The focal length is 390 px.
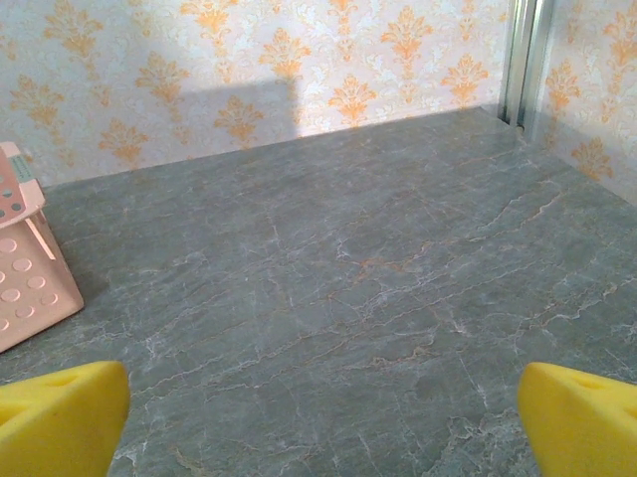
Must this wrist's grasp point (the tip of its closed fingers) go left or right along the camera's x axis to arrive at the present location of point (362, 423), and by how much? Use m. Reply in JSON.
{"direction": "right", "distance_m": 0.019}

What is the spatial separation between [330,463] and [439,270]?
0.14m

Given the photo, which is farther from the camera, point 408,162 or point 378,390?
point 408,162

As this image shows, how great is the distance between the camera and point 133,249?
13.10 inches

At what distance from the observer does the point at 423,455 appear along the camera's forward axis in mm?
170

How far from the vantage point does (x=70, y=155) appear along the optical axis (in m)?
0.47

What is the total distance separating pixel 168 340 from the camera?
0.24 meters

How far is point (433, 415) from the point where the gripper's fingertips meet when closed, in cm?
11.6

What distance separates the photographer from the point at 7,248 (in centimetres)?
23.0

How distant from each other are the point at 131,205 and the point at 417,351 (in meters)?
0.33

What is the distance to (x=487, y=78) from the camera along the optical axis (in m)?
0.49

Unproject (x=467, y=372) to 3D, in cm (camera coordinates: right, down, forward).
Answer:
(7.5, 7.1, 20.0)

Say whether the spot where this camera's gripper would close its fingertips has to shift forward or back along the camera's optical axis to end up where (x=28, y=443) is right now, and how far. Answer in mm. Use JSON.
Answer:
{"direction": "back", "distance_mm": 30}

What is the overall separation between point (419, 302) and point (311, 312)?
6.8cm

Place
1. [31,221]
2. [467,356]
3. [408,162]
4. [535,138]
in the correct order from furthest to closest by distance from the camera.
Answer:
[535,138] → [408,162] → [31,221] → [467,356]

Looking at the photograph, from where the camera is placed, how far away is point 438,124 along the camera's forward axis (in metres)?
0.47

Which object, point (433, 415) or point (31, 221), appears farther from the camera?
point (31, 221)

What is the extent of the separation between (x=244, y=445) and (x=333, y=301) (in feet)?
0.33

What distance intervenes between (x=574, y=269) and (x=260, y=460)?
0.22m

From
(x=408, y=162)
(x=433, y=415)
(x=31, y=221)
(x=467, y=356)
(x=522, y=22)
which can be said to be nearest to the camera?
(x=433, y=415)

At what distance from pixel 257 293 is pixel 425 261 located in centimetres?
11.9

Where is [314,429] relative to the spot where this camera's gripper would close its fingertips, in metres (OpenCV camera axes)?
(-0.004, 0.058, 0.092)

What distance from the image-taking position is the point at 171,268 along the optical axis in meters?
0.30

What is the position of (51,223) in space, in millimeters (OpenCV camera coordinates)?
(-279, -13, 396)

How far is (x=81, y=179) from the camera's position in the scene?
1.608ft

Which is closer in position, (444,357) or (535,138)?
(444,357)

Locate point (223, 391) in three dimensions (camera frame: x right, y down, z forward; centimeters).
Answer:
(-5.3, 8.4, 20.8)
